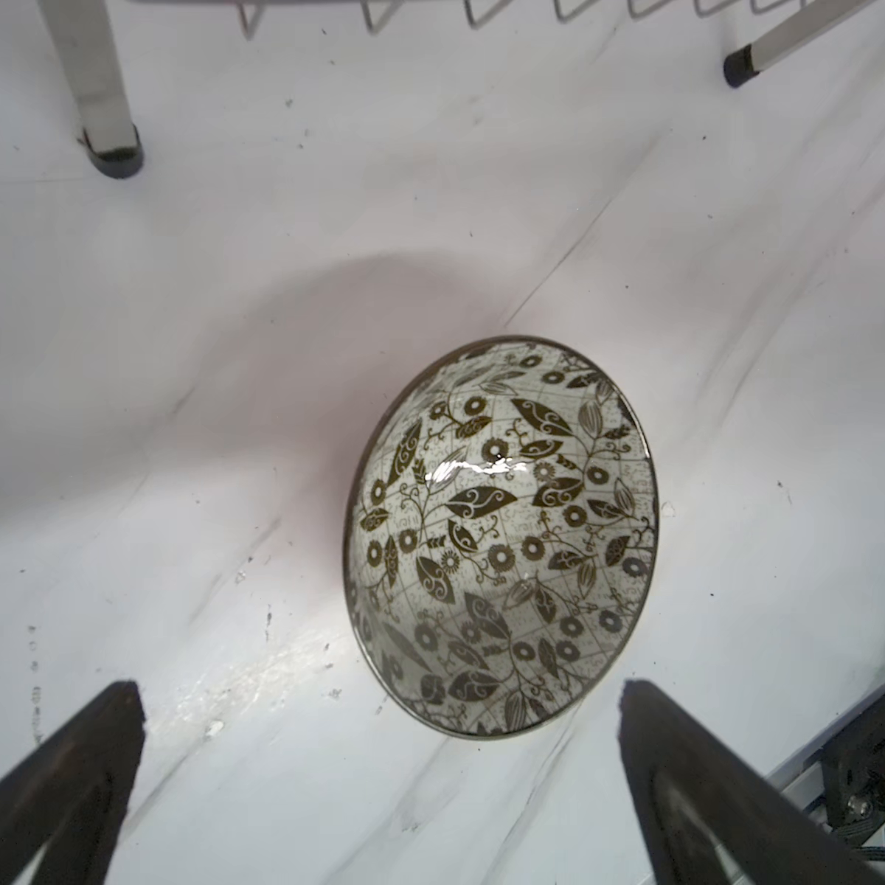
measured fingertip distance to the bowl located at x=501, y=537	129 millimetres
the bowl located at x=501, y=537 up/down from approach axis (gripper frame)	down: 45 millimetres
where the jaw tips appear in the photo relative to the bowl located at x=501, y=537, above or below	below
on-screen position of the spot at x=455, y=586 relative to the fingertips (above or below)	above
